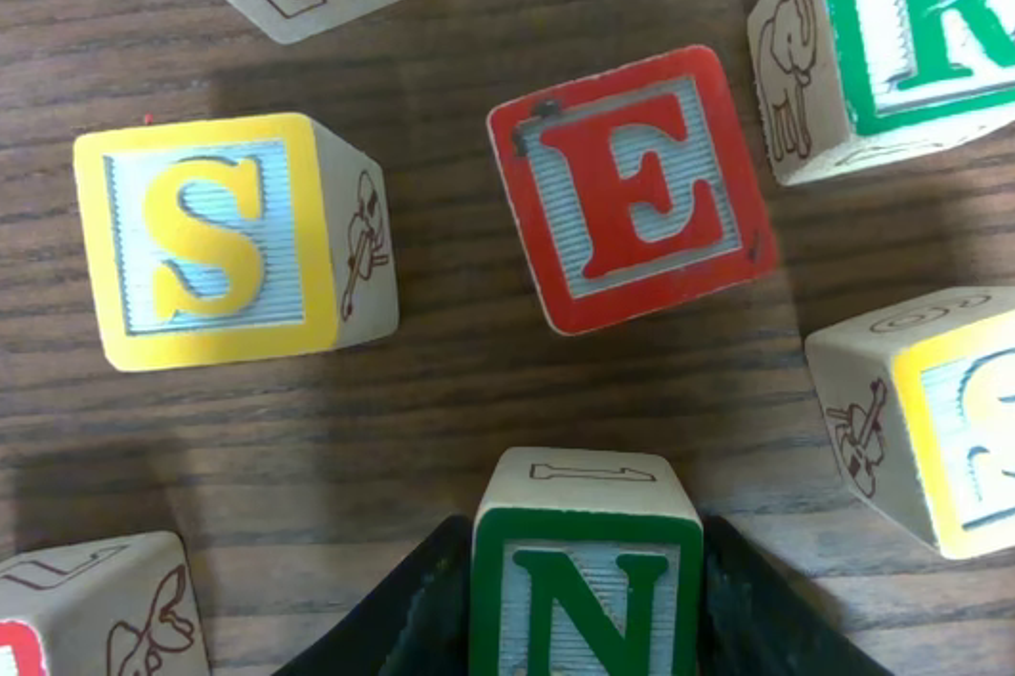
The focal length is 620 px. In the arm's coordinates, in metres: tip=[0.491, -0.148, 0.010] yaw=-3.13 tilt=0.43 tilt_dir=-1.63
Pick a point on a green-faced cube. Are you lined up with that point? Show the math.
Green-faced cube: pixel (587, 524)
Where the gripper would land: (571, 552)
Error right in the picture ≈ 0.002 m
Error up in the picture ≈ 0.010 m
Picture right, in the arm's axes = (cos(yaw), sin(yaw)) = (cos(-3.13), sin(-3.13)) = (-1.000, -0.012)
Picture up, in the arm's axes = (-sin(yaw), cos(yaw)) = (0.012, -1.000)
Move = error right * picture right + error up * picture up = 0.002 * (-1.000, -0.012) + 0.010 * (0.012, -1.000) = (-0.002, -0.010) m
Target = tip + move = (0.491, -0.148) + (-0.002, -0.010) = (0.489, -0.158) m
Length of the move = sqrt((-0.002)^2 + (-0.010)^2) = 0.010 m
Lined up (within 0.02 m)? 0.010 < 0.02, so yes
